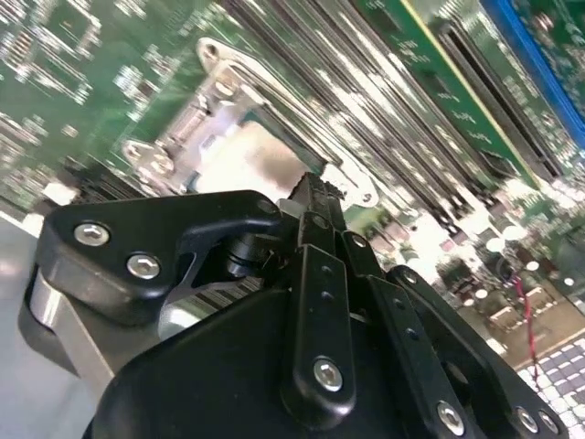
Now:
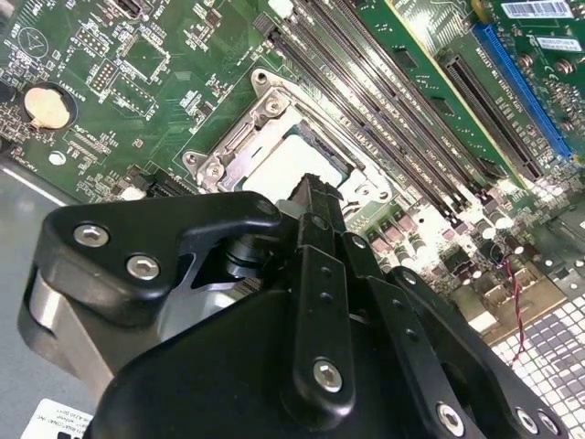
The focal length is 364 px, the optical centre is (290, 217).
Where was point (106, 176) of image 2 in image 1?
[35, 170]
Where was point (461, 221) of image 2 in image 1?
[461, 230]
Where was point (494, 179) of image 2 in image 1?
[501, 179]
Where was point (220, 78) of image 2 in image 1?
[162, 50]
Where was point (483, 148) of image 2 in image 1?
[488, 139]
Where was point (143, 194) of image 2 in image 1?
[74, 192]
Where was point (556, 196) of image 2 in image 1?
[578, 201]
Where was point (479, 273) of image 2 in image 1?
[484, 292]
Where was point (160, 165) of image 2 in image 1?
[97, 157]
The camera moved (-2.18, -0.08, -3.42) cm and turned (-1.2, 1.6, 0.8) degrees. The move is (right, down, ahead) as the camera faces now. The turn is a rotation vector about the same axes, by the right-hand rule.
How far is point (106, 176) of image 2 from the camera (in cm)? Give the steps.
Same point in image 1: (35, 170)
Lens distortion: small
Corrected for the turn = (35, 170) rotated by (1.2, -1.6, -0.8) degrees = (18, 165)
Shift in x = 18 - 106 = -88 px
Pixels from centre = 18 - 290 = -272 px
Depth = (focal length * move right - pixels from centre * move ahead) / shift = (364 * (-2.18) - (-272) * (-3.42)) / (-88) = (-793.52 - 930.24) / (-88) = -1723.76 / (-88) = 19.6 cm
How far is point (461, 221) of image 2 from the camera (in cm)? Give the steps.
Same point in image 1: (461, 230)
Lens distortion: small
Corrected for the turn = (461, 230) rotated by (1.2, -1.6, -0.8) degrees = (449, 220)
Shift in x = 449 - 461 = -12 px
Pixels from centre = 449 - 290 = 159 px
Depth = (focal length * move right - pixels from centre * move ahead) / shift = (364 * (-2.18) - 159 * (-3.42)) / (-12) = (-793.52 - (-543.78)) / (-12) = -249.74 / (-12) = 20.8 cm
